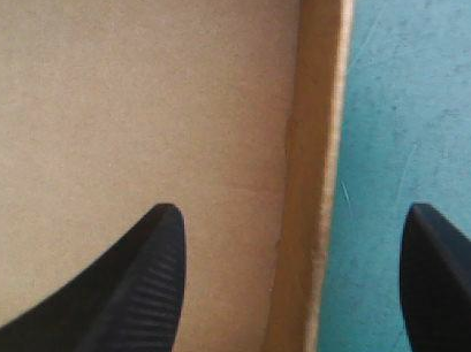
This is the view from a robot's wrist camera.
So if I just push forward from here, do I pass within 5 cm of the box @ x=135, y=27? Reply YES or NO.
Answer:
NO
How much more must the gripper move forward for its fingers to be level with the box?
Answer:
Around 14 cm to go.
